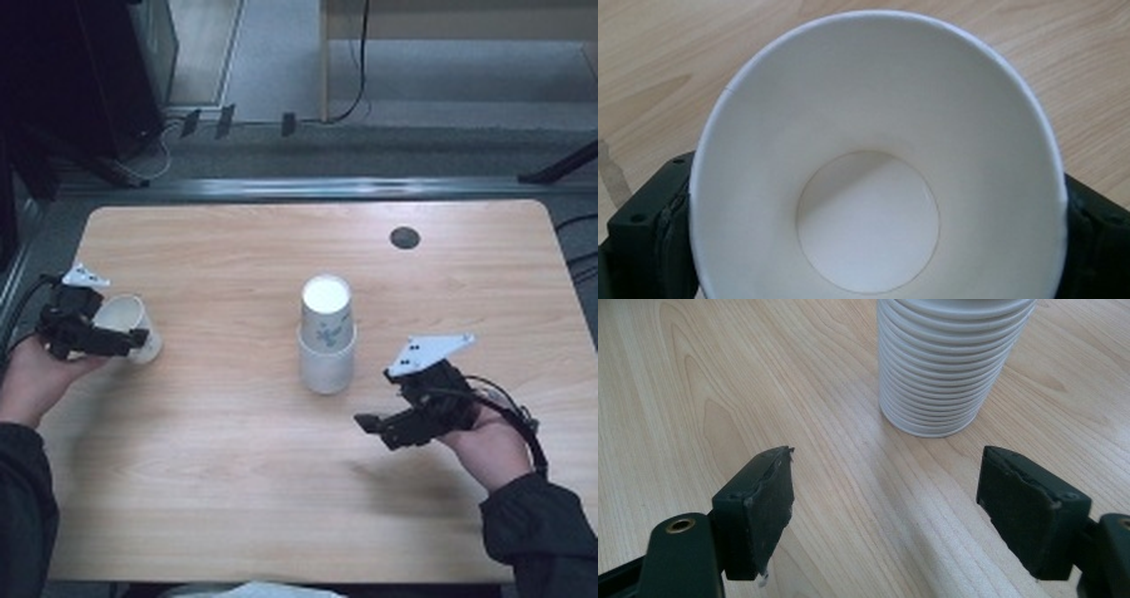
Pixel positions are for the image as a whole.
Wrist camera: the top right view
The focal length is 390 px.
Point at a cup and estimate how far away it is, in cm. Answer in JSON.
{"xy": [876, 213], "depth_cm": 12.6}
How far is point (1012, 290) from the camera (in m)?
0.080
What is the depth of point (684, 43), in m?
0.194
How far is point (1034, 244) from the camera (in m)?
0.081
